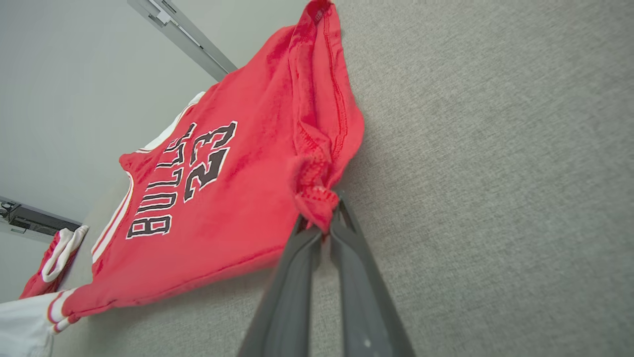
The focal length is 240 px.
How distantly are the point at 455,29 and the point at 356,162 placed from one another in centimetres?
12.2

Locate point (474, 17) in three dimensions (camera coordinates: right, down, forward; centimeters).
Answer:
(11.2, -11.4, 16.8)

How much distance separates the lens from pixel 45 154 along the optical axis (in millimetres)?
788

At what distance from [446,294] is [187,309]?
0.19 m

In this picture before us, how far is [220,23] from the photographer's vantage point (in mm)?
622

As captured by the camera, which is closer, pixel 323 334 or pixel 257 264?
pixel 323 334

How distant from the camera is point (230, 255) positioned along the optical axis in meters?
0.17

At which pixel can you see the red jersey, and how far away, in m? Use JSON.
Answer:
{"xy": [233, 198], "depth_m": 0.199}

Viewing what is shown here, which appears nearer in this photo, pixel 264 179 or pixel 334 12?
pixel 264 179

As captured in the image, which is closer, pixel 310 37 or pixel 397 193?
pixel 397 193

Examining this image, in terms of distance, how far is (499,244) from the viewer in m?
0.11

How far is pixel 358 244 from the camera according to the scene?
76mm

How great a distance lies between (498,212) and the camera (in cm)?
11.3

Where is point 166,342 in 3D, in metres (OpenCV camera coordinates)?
(-0.124, 0.136, 0.196)

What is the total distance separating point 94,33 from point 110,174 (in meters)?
0.53

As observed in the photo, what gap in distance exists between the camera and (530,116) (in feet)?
0.40

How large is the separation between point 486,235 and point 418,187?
3.9 centimetres

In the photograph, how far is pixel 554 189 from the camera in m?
0.10
